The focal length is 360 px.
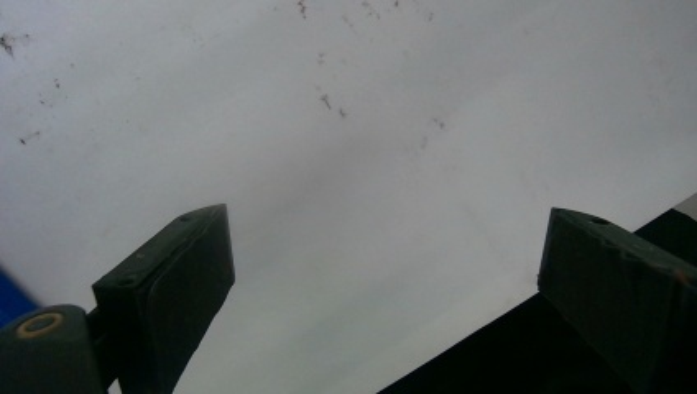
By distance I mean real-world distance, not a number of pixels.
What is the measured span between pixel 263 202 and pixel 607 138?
195 mm

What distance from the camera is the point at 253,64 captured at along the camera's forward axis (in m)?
0.17

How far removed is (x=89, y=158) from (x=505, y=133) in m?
0.21

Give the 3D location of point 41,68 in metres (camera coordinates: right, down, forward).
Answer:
(-0.140, -0.059, 0.162)

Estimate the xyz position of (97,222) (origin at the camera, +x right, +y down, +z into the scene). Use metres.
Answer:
(-0.127, 0.013, 0.179)

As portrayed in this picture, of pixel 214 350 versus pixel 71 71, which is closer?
pixel 71 71

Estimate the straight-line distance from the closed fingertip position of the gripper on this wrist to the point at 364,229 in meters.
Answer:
0.08

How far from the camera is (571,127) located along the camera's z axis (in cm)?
19.7

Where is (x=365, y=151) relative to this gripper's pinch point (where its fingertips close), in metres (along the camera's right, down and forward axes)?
(-0.001, -0.031, 0.074)

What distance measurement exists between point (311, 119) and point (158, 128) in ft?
0.24

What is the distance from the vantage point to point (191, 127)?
0.573 ft

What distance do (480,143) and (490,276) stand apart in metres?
0.08

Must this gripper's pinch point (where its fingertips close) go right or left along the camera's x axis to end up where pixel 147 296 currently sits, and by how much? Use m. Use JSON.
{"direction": "left", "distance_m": 0.044}

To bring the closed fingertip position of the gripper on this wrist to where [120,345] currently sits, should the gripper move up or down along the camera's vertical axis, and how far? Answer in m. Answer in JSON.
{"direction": "down", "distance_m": 0.018}

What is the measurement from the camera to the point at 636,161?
206 mm

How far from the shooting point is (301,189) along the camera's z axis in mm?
188

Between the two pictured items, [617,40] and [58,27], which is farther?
[617,40]

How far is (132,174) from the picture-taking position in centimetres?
17.6

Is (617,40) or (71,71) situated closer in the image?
(71,71)

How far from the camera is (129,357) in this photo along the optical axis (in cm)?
6.2

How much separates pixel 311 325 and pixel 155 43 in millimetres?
166

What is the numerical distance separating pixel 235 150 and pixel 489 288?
0.542 feet

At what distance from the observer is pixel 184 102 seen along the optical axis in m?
0.17

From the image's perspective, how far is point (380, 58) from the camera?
17.8 centimetres

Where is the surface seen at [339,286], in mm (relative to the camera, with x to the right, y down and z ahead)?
(-5, 50, 202)
